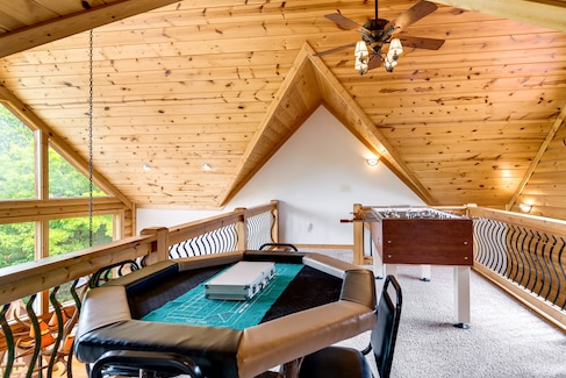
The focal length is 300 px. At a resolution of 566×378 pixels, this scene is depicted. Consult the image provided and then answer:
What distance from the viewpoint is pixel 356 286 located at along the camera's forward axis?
1350 mm

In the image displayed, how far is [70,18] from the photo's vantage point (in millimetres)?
1567

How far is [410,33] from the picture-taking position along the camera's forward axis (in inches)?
127

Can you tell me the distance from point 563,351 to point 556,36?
3012 millimetres

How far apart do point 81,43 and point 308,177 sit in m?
3.89

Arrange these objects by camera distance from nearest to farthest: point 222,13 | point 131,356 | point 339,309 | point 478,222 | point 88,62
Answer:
1. point 131,356
2. point 339,309
3. point 222,13
4. point 88,62
5. point 478,222

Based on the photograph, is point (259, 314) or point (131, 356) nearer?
point (131, 356)

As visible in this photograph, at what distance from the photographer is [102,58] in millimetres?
3799

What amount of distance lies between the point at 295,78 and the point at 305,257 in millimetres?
2603

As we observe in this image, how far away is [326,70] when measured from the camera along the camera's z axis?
3650mm

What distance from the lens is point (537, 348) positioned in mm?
2209

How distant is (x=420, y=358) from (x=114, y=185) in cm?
614

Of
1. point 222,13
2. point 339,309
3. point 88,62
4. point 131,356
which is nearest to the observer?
point 131,356

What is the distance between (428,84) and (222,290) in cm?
347

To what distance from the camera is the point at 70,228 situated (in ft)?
19.2

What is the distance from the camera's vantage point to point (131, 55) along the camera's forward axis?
3712 mm

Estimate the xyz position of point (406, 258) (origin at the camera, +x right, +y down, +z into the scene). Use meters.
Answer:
(1.08, 0.60, 2.57)

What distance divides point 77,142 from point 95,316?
525 cm

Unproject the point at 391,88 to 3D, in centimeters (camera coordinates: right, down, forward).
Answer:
(139, -128, 371)

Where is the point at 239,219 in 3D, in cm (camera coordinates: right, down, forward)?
(-53, 38, 393)

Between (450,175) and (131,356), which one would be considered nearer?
(131,356)

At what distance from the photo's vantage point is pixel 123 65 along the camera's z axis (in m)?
3.85

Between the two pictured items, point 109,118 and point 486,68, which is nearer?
point 486,68
